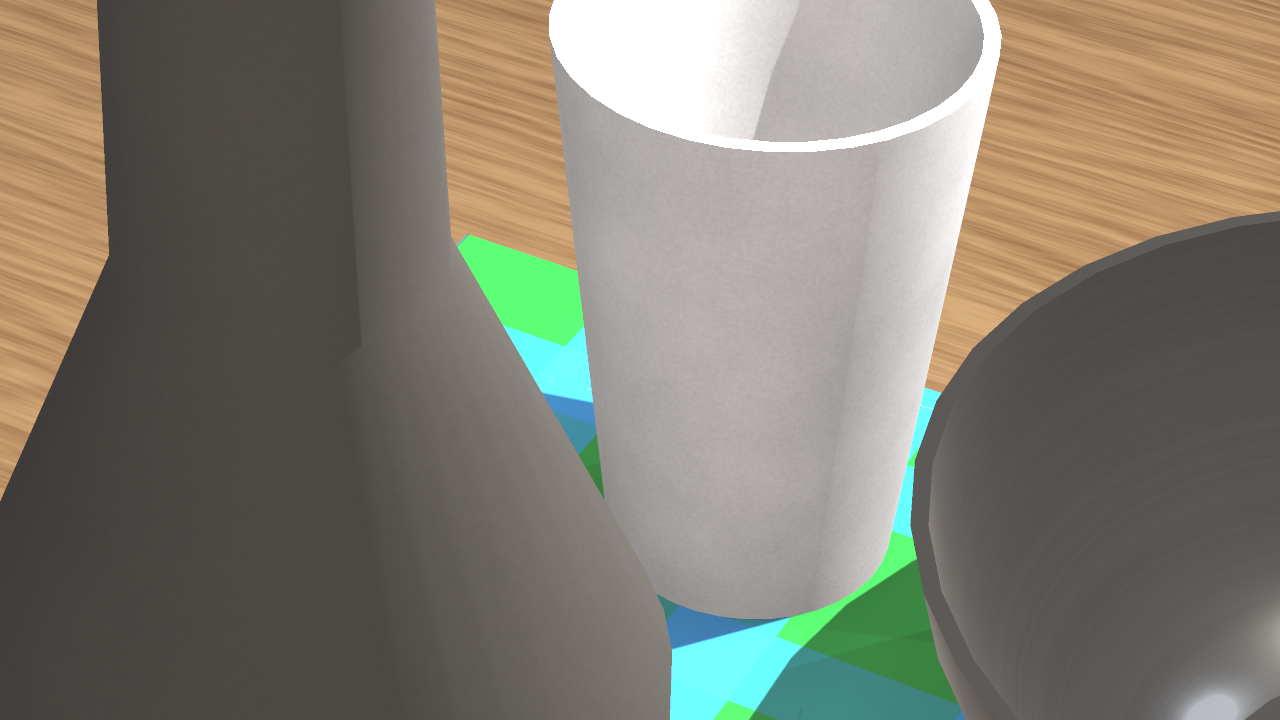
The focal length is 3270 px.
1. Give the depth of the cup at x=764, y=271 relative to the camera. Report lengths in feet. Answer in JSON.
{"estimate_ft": 1.8}
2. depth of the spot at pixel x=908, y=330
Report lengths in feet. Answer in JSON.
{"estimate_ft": 1.9}
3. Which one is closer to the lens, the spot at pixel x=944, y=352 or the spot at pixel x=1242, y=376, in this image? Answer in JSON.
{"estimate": "spot at pixel x=1242, y=376"}
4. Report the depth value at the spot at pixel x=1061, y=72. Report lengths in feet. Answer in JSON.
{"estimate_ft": 6.7}
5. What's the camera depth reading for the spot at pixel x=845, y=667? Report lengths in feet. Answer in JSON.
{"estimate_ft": 2.0}
